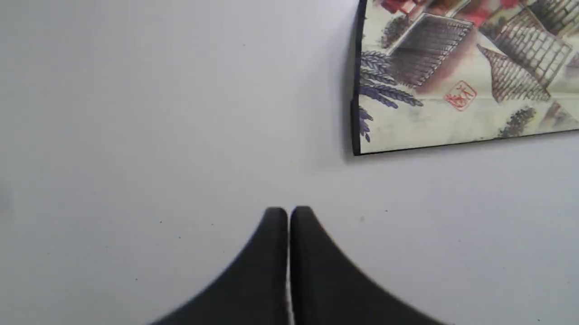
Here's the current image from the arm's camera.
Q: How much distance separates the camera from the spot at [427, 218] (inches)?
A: about 9.6 inches
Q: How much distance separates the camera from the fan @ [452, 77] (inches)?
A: about 9.0 inches
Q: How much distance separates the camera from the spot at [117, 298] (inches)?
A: about 9.5 inches
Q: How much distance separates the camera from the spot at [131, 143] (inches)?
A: about 9.3 inches
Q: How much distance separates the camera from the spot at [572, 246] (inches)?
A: about 9.7 inches
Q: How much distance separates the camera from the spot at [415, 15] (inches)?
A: about 9.2 inches
